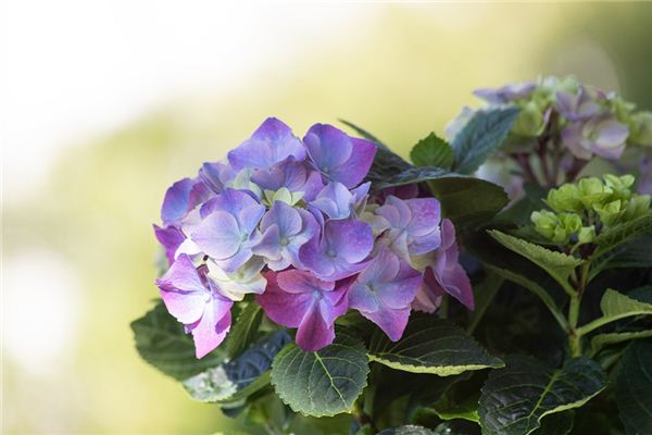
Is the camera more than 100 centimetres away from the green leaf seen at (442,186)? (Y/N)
N
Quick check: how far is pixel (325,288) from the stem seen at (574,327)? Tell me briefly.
~14.4 centimetres
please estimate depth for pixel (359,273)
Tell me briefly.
Approximately 58.8 centimetres.
